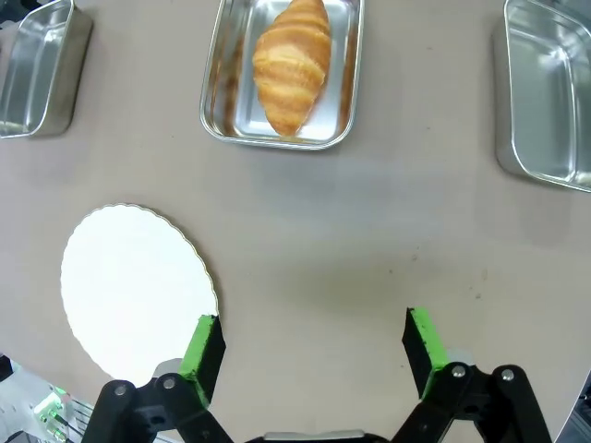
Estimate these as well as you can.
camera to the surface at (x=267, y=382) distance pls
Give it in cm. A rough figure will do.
33 cm.

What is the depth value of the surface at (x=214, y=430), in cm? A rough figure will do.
7 cm.

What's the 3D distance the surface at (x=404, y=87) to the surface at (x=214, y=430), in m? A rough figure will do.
0.31 m.

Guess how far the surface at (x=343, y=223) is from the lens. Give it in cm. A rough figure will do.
30 cm.

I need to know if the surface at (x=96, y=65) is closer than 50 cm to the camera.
Yep.

